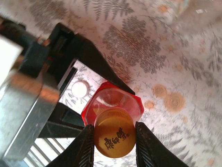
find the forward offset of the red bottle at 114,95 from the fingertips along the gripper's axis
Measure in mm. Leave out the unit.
46

